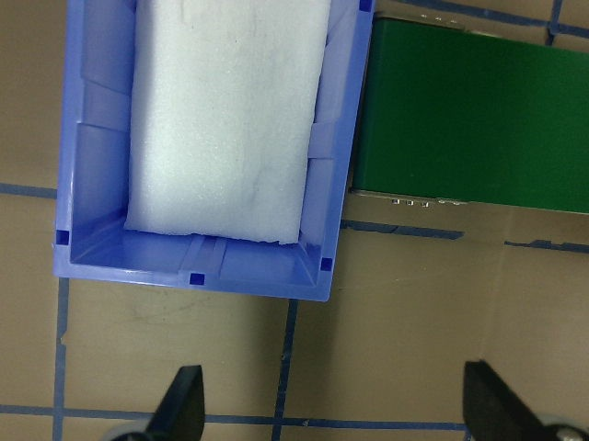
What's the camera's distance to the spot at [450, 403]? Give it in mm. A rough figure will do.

approx. 522 millimetres

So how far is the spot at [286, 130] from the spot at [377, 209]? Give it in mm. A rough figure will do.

approx. 136 millimetres

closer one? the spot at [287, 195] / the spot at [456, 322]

the spot at [287, 195]

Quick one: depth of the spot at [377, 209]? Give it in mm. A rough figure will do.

approx. 470 millimetres

